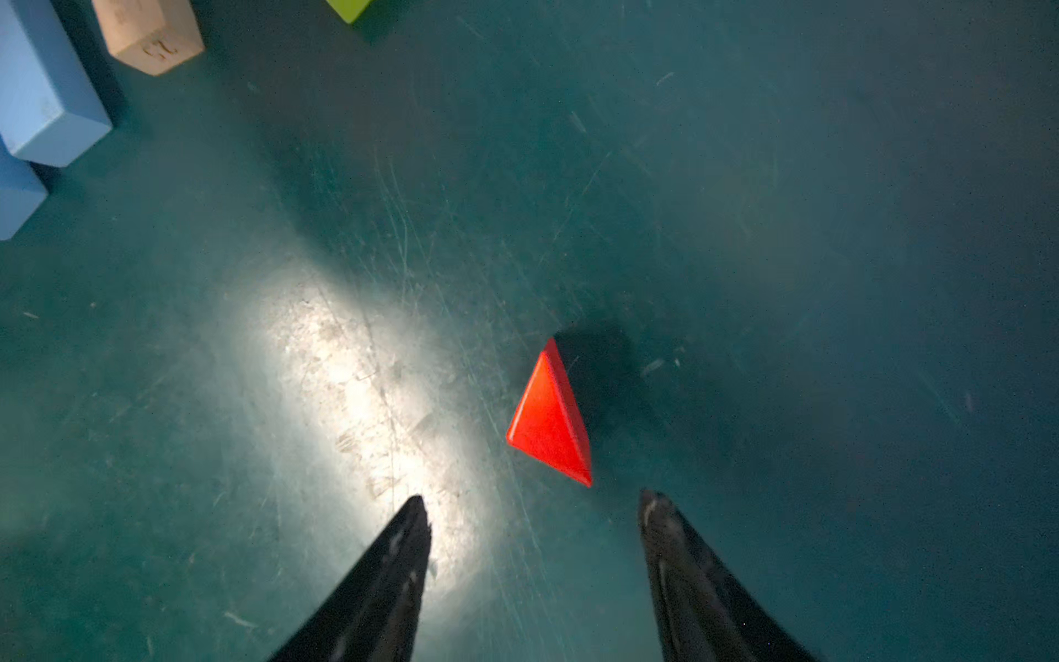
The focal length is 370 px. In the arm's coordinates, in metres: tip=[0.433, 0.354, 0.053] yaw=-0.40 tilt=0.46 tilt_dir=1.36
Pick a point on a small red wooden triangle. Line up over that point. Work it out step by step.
Small red wooden triangle: pixel (550, 423)
Spot straight below the gripper: (550, 475)
Offset right in the image ~ 0.001 m
Offset up in the image ~ 0.024 m
Image right, in the arm's axes = (cos(yaw), sin(yaw)) = (cos(-0.40), sin(-0.40)) = (0.921, -0.389)
Image up, in the arm's axes = (-sin(yaw), cos(yaw)) = (0.389, 0.921)
Move = offset right * image right + offset up * image up = 0.001 * (0.921, -0.389) + 0.024 * (0.389, 0.921) = (0.010, 0.022) m
Goal = tip + move = (0.433, 0.354) + (0.010, 0.022) = (0.443, 0.376) m
Distance to move = sqrt(0.010**2 + 0.022**2) = 0.024 m
Lined up to begin with (within 0.02 m)? 0.024 >= 0.02, so no
